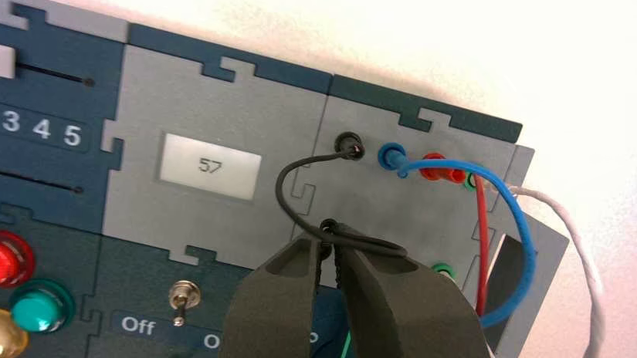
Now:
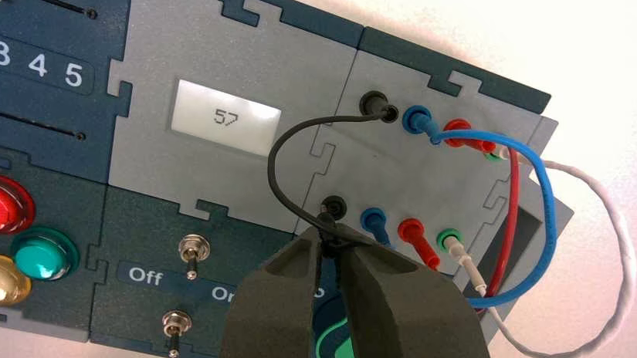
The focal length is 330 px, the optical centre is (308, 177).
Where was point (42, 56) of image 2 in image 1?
[46, 121]
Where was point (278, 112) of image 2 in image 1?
[258, 157]
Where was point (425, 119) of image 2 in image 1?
[396, 155]
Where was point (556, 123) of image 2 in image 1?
[532, 151]
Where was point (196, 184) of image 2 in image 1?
[185, 231]
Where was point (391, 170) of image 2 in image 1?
[373, 207]
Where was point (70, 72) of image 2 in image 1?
[69, 133]
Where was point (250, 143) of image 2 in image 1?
[234, 189]
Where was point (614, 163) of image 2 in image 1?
[603, 188]
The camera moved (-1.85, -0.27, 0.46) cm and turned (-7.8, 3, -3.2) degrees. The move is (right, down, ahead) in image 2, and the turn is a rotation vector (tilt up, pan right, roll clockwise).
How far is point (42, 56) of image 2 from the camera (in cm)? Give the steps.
Same point in image 1: (46, 121)
Lens distortion: small
Corrected for the turn = (46, 121) rotated by (7.8, -3, 3.2) degrees = (11, 53)
Disparity in x = 11 − 42 = -31 px
Pixels from centre = 11 − 308 = -297 px
Depth = (focal length × move right − pixels from centre × move ahead) ÷ disparity = (330 × (-1.85) − (-297) × 0.46) ÷ (-31) = (-610.5 − (-136.62)) ÷ (-31) = -473.88 ÷ (-31) = 15.3 cm
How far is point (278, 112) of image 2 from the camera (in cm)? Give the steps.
Same point in image 1: (258, 157)
Lens distortion: small
Corrected for the turn = (258, 157) rotated by (7.8, -3, 3.2) degrees = (242, 107)
Disparity in x = 242 − 278 = -36 px
Pixels from centre = 242 − 308 = -66 px
Depth = (focal length × move right − pixels from centre × move ahead) ÷ disparity = (330 × (-1.85) − (-66) × 0.46) ÷ (-36) = (-610.5 − (-30.36)) ÷ (-36) = -580.14 ÷ (-36) = 16.1 cm
